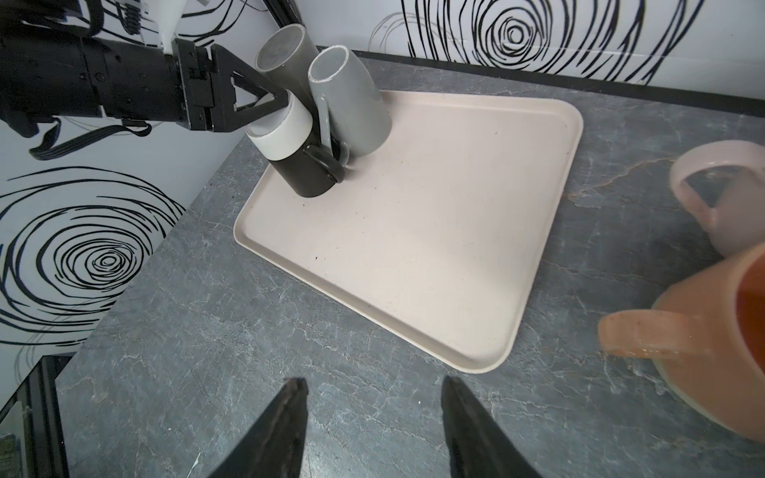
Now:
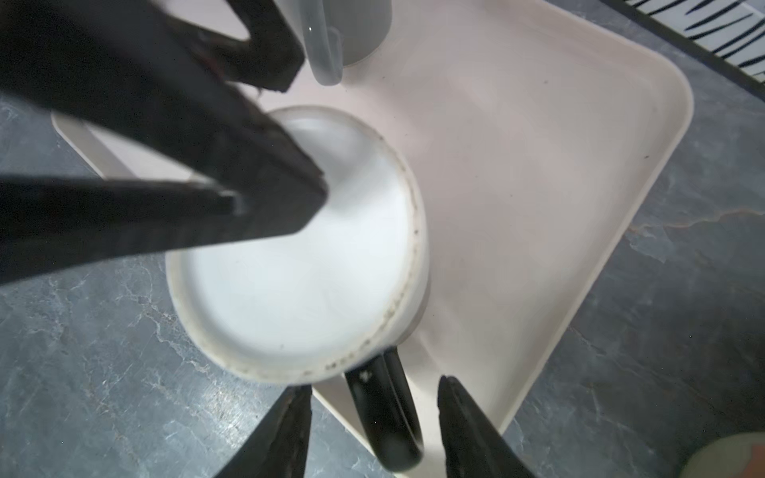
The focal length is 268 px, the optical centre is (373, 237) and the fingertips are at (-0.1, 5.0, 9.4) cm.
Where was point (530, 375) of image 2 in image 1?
[526, 292]
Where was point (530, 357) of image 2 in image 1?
[523, 285]
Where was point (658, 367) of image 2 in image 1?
[616, 270]
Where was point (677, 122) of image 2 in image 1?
[577, 129]
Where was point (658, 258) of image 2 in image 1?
[596, 206]
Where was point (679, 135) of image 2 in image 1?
[579, 136]
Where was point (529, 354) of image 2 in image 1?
[523, 283]
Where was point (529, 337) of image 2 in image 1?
[523, 274]
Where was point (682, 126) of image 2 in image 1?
[579, 131]
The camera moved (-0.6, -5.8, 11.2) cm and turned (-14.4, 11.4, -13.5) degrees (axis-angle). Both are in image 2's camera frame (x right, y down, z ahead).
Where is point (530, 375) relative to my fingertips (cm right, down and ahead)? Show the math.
In image 1: (526, 292)
Lens distortion: small
Without the rotation = (526, 292) rotated by (14.4, -11.4, 13.5) degrees = (451, 247)
Disparity in y = 247 - 375 = -128 px
Pixels from centre = 247 - 237 = 10 px
Depth = (focal length * move down - pixels from centre * move ahead) / disparity = (268 * (-5.8) - 10 * 11.2) / (-128) = (-1554.4 - 112) / (-128) = -1666.4 / (-128) = 13.0 cm
Right of the camera ~ 7.6 cm
Down from the camera ~ 6.3 cm
Offset = (right, down, depth) - fingertips = (7.6, 6.3, 13.0) - (-0.1, 5.0, 9.4) = (7.7, 1.3, 3.6) cm
Would the fingertips close on that exact spot? no
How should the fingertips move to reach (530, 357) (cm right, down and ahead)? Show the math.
In image 1: (523, 285)
Lens distortion: small
Without the rotation = (523, 285) rotated by (14.4, -11.4, 13.5) degrees = (451, 241)
Disparity in y = 241 - 357 = -116 px
Pixels from centre = 241 - 237 = 4 px
Depth = (focal length * move down - pixels from centre * move ahead) / disparity = (268 * (-5.8) - 4 * 11.2) / (-116) = (-1554.4 - 44.8) / (-116) = -1599.2 / (-116) = 13.8 cm
Right of the camera ~ 8.1 cm
Down from the camera ~ 5.8 cm
Offset = (right, down, depth) - fingertips = (8.1, 5.8, 13.8) - (-0.1, 5.0, 9.4) = (8.2, 0.8, 4.4) cm
Would the fingertips close on that exact spot? no
